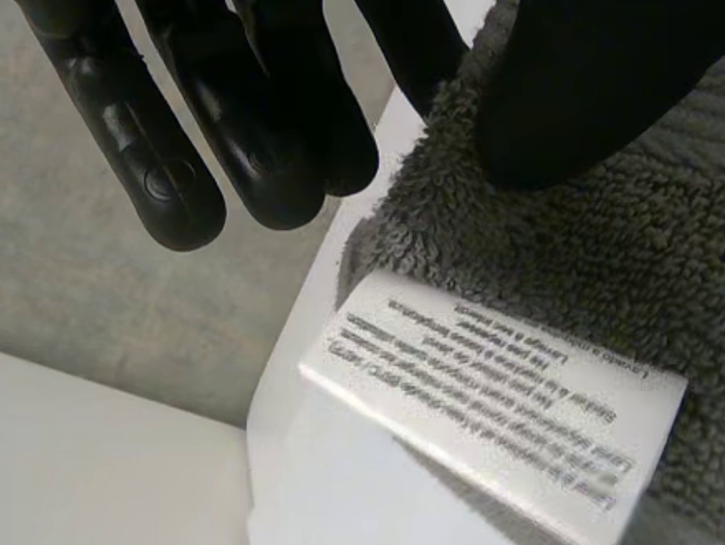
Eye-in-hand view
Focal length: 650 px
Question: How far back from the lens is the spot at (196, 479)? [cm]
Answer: 56.9 centimetres

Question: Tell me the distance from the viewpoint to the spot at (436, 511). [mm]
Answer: 300 millimetres

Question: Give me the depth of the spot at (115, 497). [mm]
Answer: 500 millimetres

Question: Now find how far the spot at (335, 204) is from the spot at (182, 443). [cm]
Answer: 27.2 centimetres

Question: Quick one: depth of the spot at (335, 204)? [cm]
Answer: 65.7 centimetres

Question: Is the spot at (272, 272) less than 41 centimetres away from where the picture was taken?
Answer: no

